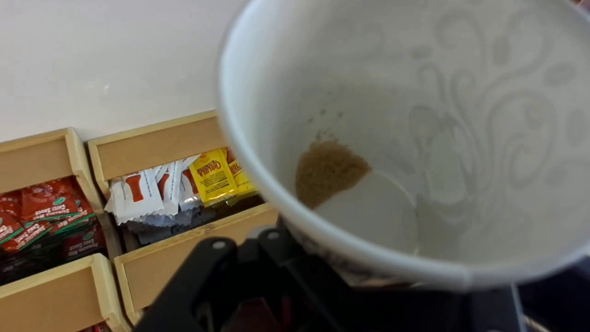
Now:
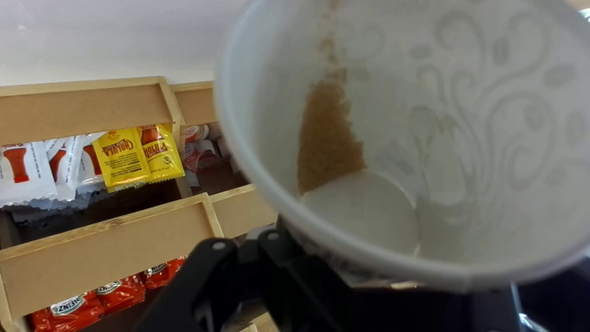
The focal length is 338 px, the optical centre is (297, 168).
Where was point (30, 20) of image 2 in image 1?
[133, 71]
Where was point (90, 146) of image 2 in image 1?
[187, 170]
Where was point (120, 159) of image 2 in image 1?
[212, 178]
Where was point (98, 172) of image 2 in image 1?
[196, 191]
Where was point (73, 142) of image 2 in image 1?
[174, 166]
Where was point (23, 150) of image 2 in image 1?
[138, 176]
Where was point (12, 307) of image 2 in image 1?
[134, 301]
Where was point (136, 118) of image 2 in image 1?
[220, 141]
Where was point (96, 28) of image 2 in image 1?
[179, 68]
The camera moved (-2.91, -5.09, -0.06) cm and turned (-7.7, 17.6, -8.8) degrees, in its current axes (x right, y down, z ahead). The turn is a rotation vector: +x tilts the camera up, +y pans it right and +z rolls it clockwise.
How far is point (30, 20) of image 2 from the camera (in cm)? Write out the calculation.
In image 1: (133, 71)
Lens distortion: small
With the camera's turn undone = (133, 71) rotated by (7.7, -17.6, 8.8) degrees = (-12, -53)
Shift in y = -53 − 20 = -73 px
Pixels from centre = -53 − 168 = -221 px
Depth = (focal length × move down − pixels from centre × move ahead) ÷ shift = (338 × (-5.09) − (-221) × (-0.06)) ÷ (-73) = (-1720.42 − 13.26) ÷ (-73) = -1733.68 ÷ (-73) = 23.7 cm
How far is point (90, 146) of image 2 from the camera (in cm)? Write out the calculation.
In image 1: (187, 170)
Lens distortion: small
With the camera's turn undone = (187, 170) rotated by (7.7, -17.6, 8.8) degrees = (58, 91)
Shift in y = 91 − 146 = -55 px
Pixels from centre = 91 − 168 = -77 px
Depth = (focal length × move down − pixels from centre × move ahead) ÷ shift = (338 × (-5.09) − (-77) × (-0.06)) ÷ (-55) = (-1720.42 − 4.62) ÷ (-55) = -1725.04 ÷ (-55) = 31.4 cm
